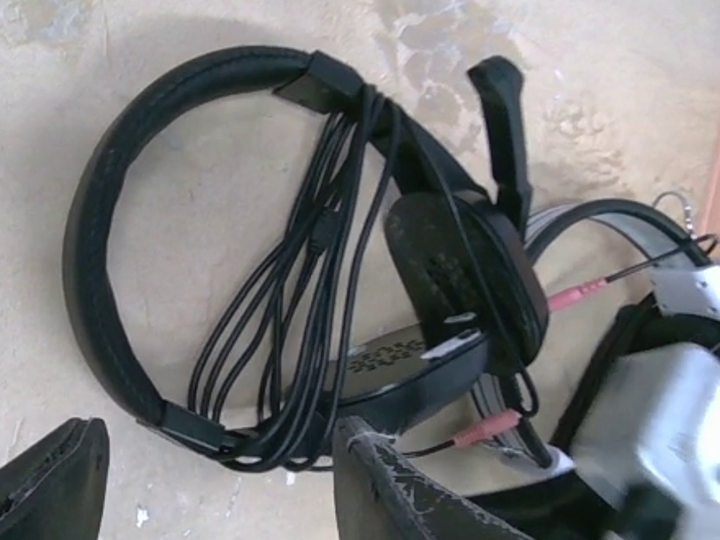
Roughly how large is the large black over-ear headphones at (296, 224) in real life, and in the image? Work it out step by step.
Real size ≈ 14.9 cm
Edge pixels: (276, 47), (323, 452)
Size in the image = √((323 - 276)² + (452 - 47)²) = 408 px
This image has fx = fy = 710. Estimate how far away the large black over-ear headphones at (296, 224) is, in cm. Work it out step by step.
Depth = focal length · real size / size in the image = 710 · 14.9 / 408 = 25.9 cm
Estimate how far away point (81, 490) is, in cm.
12.2
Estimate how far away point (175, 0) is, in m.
0.271
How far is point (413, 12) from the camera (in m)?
0.329
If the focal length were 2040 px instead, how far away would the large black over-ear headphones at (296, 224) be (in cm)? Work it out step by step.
Depth = focal length · real size / size in the image = 2040 · 14.9 / 408 = 74.5 cm
